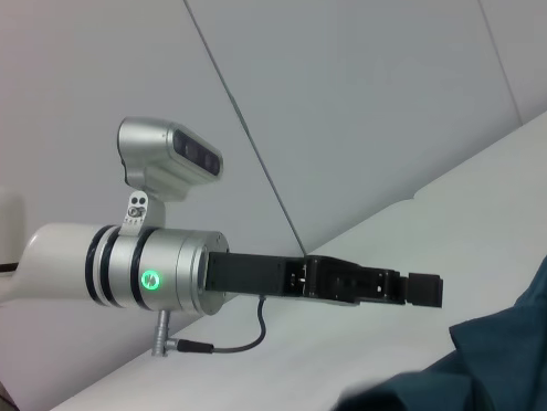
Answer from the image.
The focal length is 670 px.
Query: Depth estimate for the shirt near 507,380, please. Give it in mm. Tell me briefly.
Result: 440 mm.
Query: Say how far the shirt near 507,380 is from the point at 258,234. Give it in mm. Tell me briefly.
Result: Straight line: 491 mm.
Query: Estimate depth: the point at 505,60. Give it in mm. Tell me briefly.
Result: It's 968 mm away.
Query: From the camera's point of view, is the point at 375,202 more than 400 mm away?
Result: yes
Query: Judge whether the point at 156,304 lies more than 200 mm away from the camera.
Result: yes
